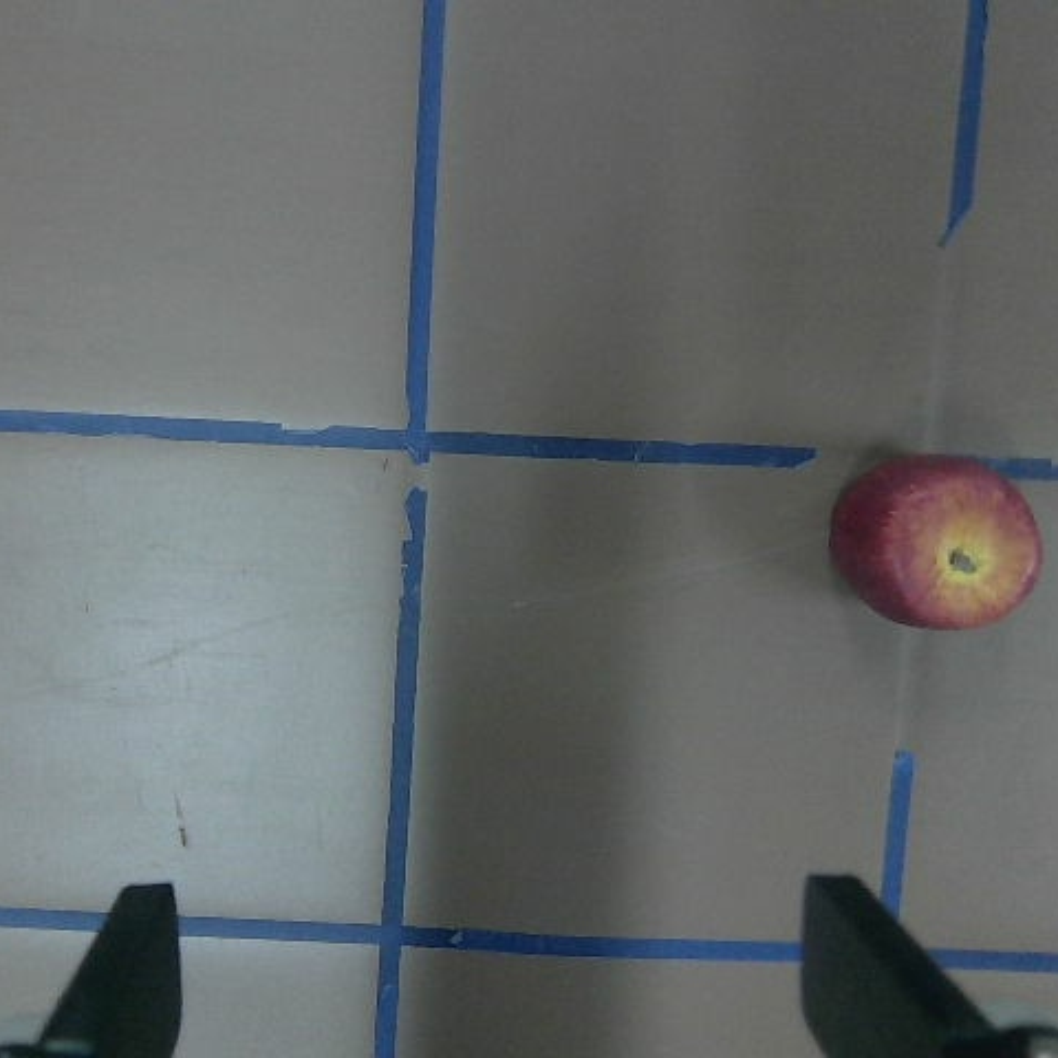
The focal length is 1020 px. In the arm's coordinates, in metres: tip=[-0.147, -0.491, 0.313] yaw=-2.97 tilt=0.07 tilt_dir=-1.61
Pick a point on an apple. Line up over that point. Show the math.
Apple: pixel (935, 538)
Where the gripper would land: (427, 622)
Gap right in the picture ≈ 0.205 m
Gap up in the picture ≈ 0.040 m
Picture right, in the arm's axes = (cos(yaw), sin(yaw)) = (cos(-2.97), sin(-2.97)) = (-0.985, -0.171)
Picture up, in the arm's axes = (-sin(yaw), cos(yaw)) = (0.171, -0.985)
Move = gap right × picture right + gap up × picture up = 0.205 × (-0.985, -0.171) + 0.040 × (0.171, -0.985) = (-0.195, -0.074) m
New position = tip + move = (-0.147, -0.491) + (-0.195, -0.074) = (-0.342, -0.565) m
Length of the move = √((-0.195)² + (-0.074)²) = 0.209 m
Lined up to begin with (within 0.02 m)? 0.209 ≥ 0.02, so no
